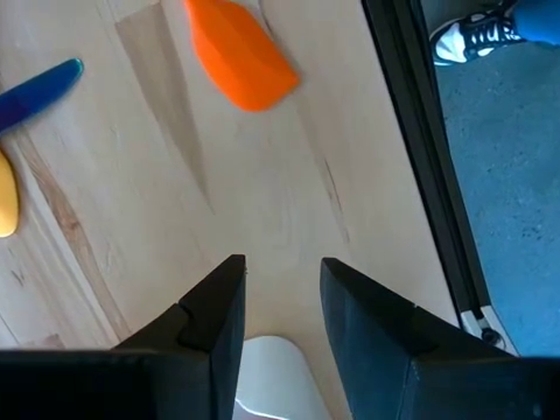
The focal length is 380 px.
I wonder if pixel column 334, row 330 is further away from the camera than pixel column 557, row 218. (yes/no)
No
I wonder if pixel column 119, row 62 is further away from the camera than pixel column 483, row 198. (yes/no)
No
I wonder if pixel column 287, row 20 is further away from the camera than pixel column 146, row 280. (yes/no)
No
